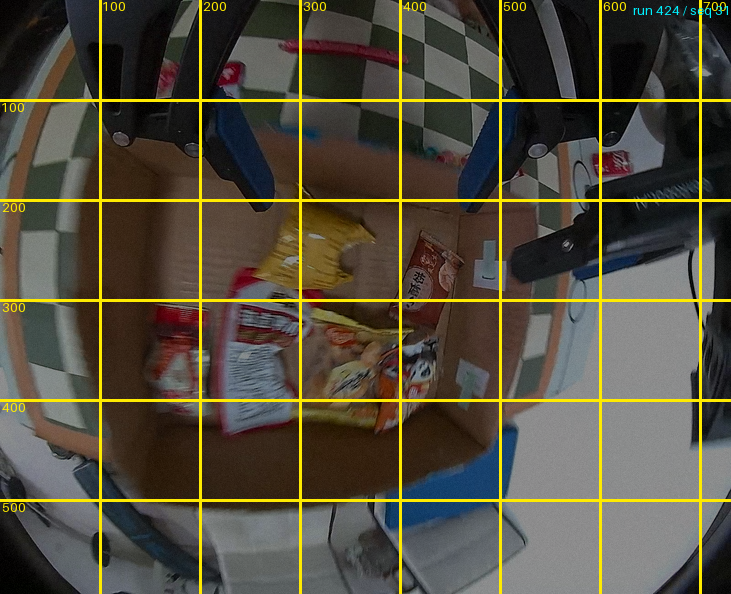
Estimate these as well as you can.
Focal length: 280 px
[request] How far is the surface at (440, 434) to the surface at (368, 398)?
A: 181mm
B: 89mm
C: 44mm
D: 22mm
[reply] B
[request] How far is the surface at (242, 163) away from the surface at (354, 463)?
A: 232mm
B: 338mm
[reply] A
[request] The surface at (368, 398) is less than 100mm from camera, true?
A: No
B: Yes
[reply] A
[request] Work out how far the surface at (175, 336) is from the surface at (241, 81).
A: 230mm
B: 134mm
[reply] A
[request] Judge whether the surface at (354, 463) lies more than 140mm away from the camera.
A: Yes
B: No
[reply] A
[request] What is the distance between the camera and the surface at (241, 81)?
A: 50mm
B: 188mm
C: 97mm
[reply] B
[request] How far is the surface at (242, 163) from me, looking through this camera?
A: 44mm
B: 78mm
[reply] B
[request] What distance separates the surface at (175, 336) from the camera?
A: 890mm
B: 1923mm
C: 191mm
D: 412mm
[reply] C
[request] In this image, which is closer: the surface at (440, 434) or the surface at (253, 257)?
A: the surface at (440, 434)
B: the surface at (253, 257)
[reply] B
